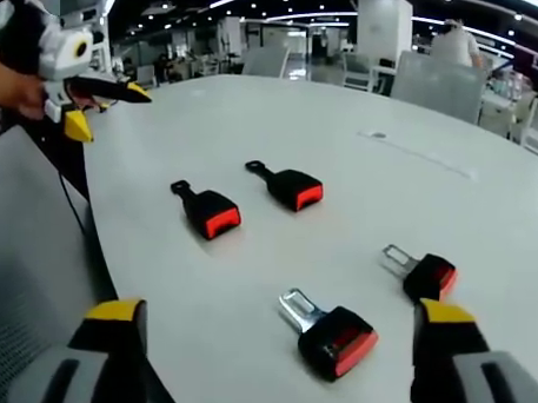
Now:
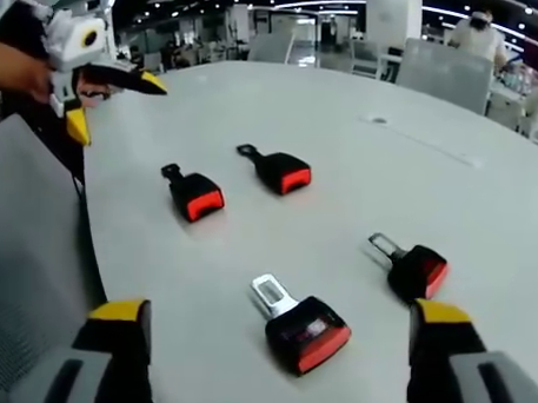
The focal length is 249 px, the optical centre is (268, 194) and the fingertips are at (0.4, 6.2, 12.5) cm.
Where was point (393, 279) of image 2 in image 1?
[408, 287]
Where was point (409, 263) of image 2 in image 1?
[421, 271]
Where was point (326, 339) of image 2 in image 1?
[357, 345]
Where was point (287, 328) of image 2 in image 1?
[322, 337]
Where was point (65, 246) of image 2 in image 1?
[73, 259]
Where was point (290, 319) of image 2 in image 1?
[323, 329]
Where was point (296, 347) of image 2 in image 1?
[331, 354]
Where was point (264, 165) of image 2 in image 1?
[276, 182]
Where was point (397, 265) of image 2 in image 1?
[411, 274]
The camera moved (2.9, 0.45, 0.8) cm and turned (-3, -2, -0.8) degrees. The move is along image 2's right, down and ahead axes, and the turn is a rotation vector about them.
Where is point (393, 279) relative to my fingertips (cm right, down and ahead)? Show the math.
In image 1: (408, 287)
Lens distortion: too large to triangulate
Depth ≈ 19.3 cm
Right of the camera ≈ 11.2 cm
Down from the camera ≈ 7.6 cm
Offset = (right, down, depth) − fingertips = (11.2, 7.6, 19.3) − (0.4, 6.2, 12.5) = (10.8, 1.4, 6.8) cm
Between the fingers? no
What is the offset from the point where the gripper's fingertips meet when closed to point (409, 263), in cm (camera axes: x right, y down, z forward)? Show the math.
In image 1: (421, 271)
Lens distortion: too large to triangulate
Depth ≈ 18.8 cm
Right of the camera ≈ 12.3 cm
Down from the camera ≈ 6.1 cm
Offset = (right, down, depth) − fingertips = (12.3, 6.1, 18.8) − (0.4, 6.2, 12.5) = (11.9, -0.1, 6.3) cm
Between the fingers? no
